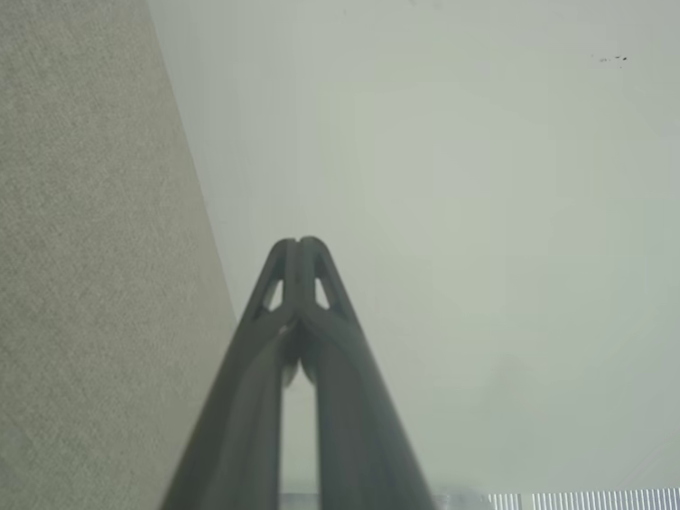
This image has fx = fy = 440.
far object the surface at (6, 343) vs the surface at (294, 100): The surface at (294, 100)
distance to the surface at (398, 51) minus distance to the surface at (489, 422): -20 inches
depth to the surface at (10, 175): 7 inches
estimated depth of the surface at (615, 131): 24 inches
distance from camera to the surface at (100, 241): 9 inches
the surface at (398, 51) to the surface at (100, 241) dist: 17 inches
